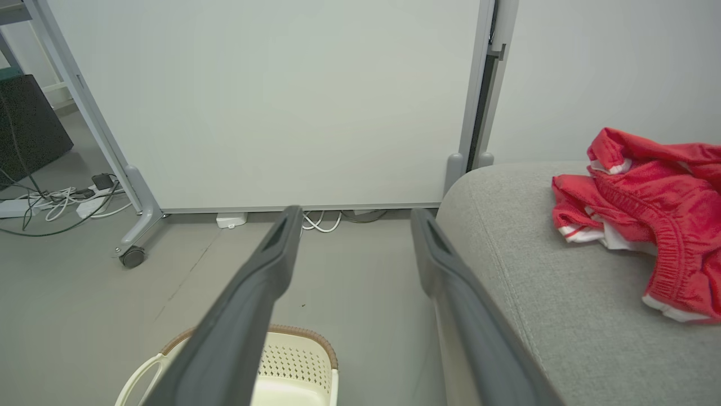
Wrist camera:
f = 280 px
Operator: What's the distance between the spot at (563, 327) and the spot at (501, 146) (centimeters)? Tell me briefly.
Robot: The Euclidean distance from the spot at (563, 327) to the spot at (501, 146) measures 58.9 cm.
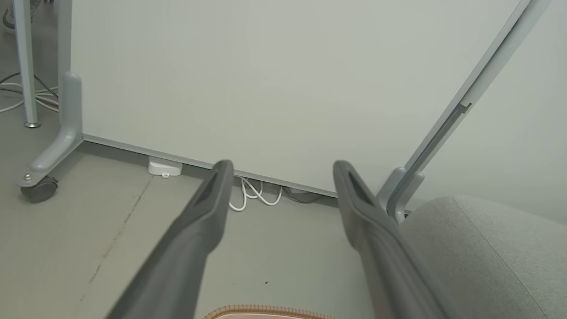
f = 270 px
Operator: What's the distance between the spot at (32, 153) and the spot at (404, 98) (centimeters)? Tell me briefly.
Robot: The Euclidean distance from the spot at (32, 153) to the spot at (404, 98) measures 100.9 cm.
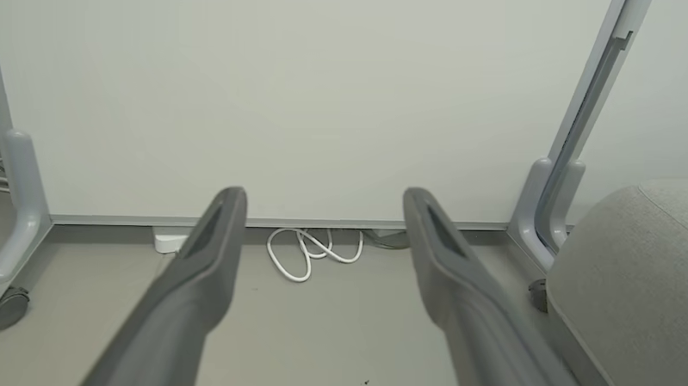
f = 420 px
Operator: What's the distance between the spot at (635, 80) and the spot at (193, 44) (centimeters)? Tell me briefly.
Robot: The Euclidean distance from the spot at (635, 80) to the spot at (193, 44) measures 79.3 cm.
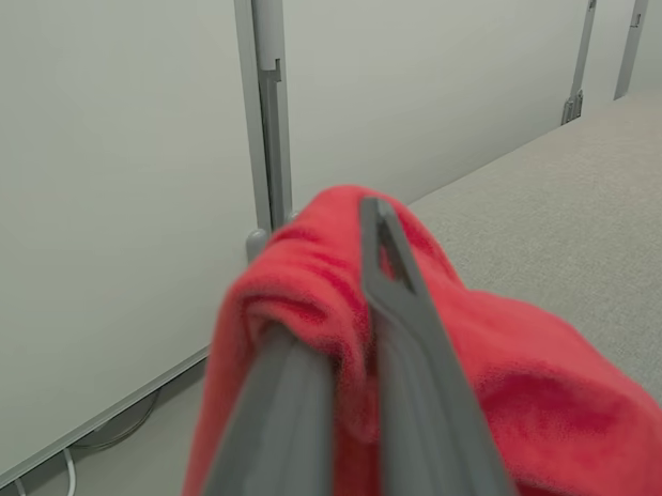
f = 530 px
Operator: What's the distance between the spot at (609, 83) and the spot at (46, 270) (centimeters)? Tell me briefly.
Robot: The Euclidean distance from the spot at (609, 83) to the spot at (46, 270) measures 146.5 cm.
